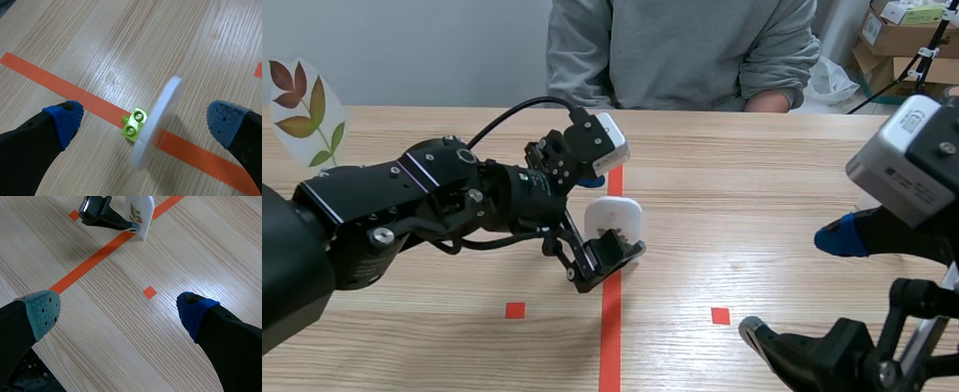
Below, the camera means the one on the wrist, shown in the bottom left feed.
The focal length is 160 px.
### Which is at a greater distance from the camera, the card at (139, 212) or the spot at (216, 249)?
spot at (216, 249)

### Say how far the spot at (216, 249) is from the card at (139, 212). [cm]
18.3

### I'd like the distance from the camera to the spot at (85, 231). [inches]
12.5

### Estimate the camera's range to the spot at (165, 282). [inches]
12.0

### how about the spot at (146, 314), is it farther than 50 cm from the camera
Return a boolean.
false

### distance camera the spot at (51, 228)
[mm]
313

